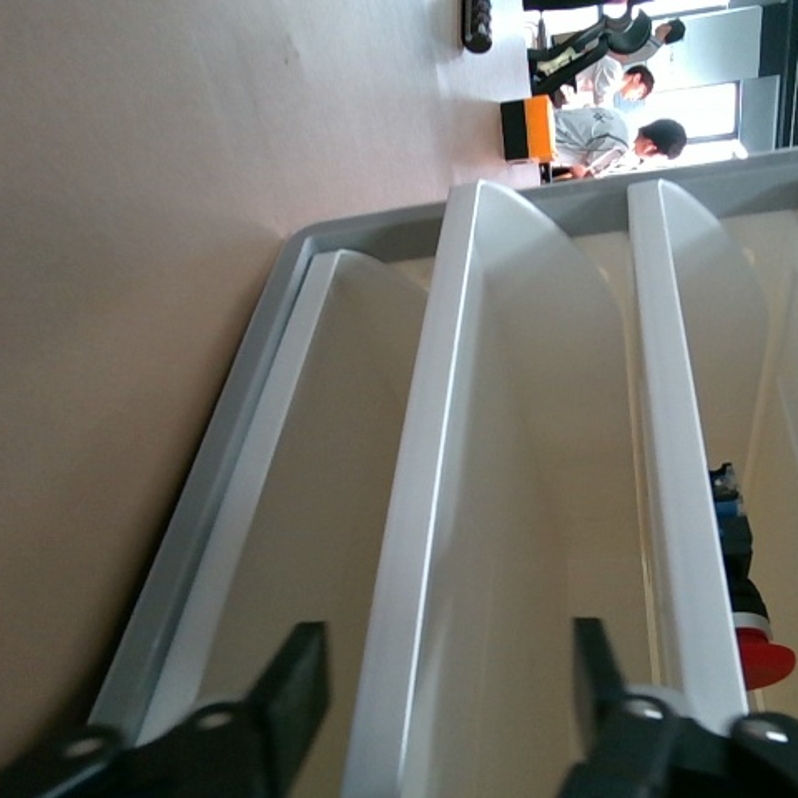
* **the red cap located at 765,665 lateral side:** right
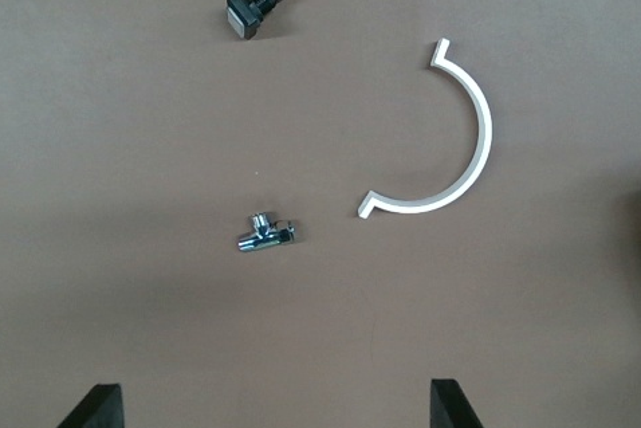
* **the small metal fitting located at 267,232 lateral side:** left
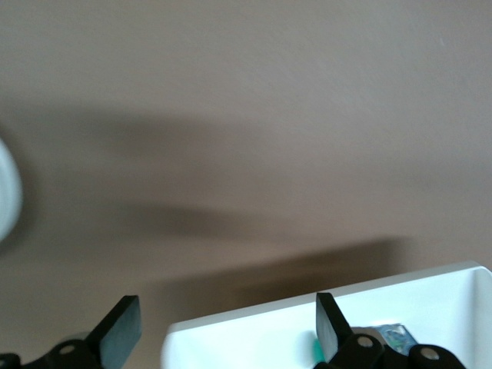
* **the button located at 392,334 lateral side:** right
